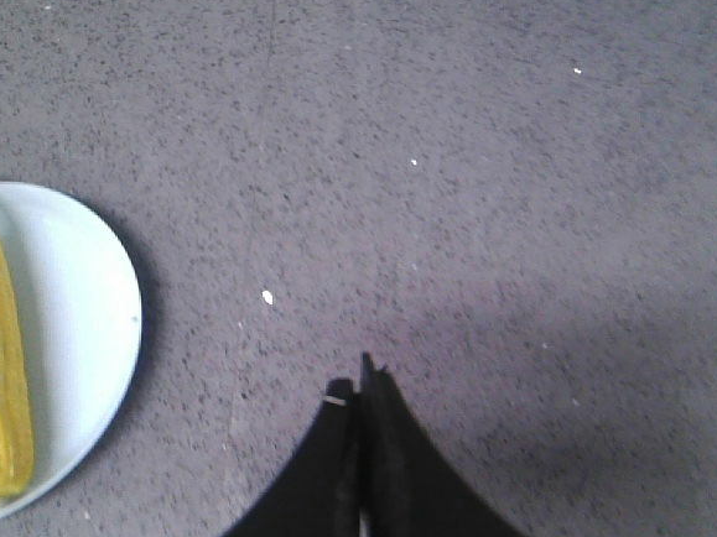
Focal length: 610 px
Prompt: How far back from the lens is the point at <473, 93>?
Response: The point at <473, 93> sits about 38.2 cm away.

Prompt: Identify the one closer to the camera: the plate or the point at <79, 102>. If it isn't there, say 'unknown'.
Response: The plate, by the look of it.

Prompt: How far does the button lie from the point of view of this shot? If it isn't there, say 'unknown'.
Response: unknown

